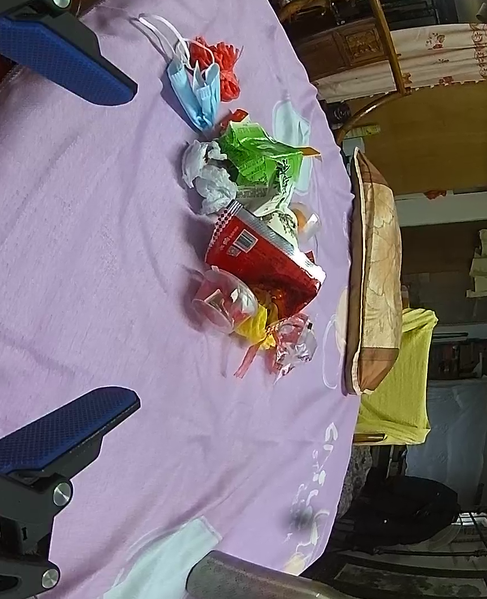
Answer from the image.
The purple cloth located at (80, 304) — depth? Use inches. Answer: 7.9 inches
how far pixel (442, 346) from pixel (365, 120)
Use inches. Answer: 163.6 inches
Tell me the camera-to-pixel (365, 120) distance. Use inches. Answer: 79.5 inches
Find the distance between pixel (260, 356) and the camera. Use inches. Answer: 16.2 inches
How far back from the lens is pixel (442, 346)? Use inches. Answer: 191.1 inches
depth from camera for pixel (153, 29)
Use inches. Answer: 8.7 inches
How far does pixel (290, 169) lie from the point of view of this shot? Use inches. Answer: 12.5 inches
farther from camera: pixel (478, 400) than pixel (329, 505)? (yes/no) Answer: yes
